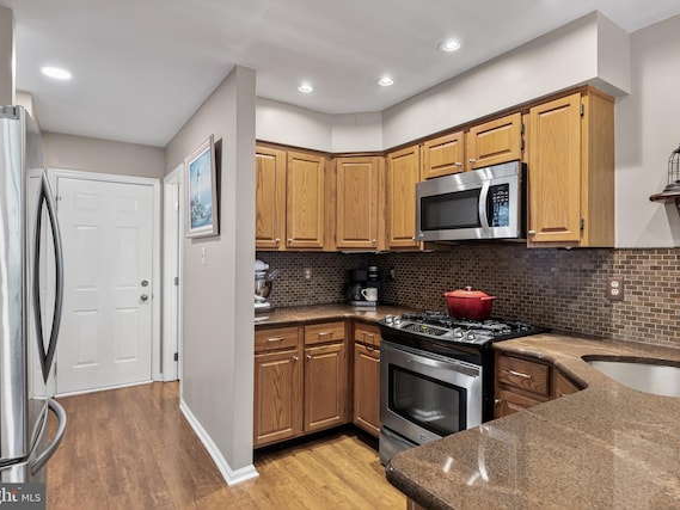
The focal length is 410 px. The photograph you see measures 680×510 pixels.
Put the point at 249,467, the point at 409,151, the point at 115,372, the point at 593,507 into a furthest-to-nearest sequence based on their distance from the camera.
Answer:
the point at 115,372 > the point at 409,151 > the point at 249,467 > the point at 593,507

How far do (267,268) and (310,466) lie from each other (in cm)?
140

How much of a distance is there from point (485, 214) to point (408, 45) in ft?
3.39

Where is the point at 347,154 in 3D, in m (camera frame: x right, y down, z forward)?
(0.06, -0.81, 3.32)

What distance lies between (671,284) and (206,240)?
2.75 meters

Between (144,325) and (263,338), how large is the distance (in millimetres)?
2200

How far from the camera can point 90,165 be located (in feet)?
12.9

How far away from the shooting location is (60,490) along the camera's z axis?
7.68 ft

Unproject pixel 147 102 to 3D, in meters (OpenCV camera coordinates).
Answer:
(-1.42, -1.13, 3.04)

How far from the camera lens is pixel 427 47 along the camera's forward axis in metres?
2.28

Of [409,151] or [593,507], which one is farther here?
[409,151]

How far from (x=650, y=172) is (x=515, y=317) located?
3.59 feet

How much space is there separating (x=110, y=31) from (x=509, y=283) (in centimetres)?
270

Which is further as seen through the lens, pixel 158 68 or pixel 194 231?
pixel 194 231

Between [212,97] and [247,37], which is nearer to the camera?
[247,37]

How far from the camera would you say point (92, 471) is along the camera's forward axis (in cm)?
255

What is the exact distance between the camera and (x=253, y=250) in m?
2.49

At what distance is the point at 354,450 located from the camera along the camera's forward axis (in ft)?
9.16

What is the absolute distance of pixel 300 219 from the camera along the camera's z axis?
312 centimetres

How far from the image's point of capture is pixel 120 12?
1.95 metres

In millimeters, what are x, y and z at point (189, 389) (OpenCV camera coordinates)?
(-1206, 1083, 3309)

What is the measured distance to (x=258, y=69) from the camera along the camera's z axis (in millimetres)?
2540

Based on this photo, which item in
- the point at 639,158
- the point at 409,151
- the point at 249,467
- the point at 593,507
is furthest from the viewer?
the point at 409,151
